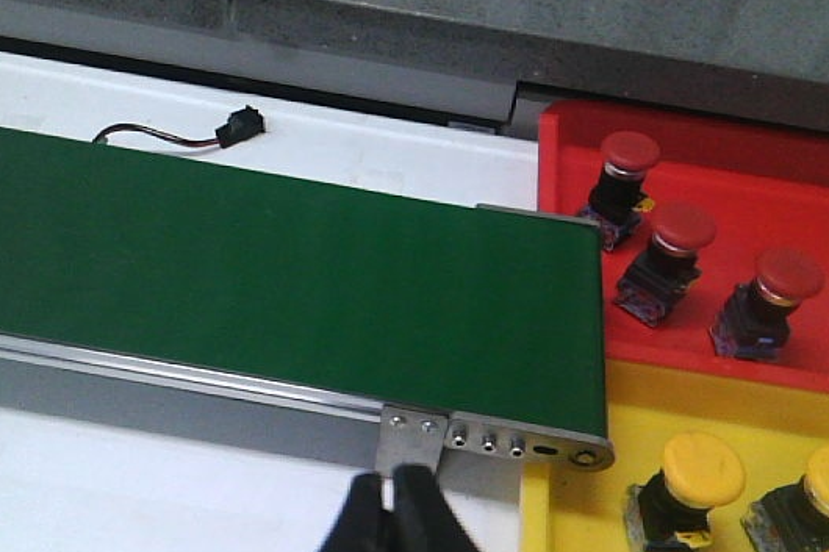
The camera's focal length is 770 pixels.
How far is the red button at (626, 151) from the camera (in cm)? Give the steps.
True size ≈ 3.6 cm
Edge pixels: (601, 151), (659, 151)
Size in pixels = 659 − 601 = 58 px
Depth = focal length × true size / size in pixels = 770 × 3.6 / 58 = 47.8 cm
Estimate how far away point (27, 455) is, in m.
0.420
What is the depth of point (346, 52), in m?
0.590
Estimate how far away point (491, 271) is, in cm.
43.5
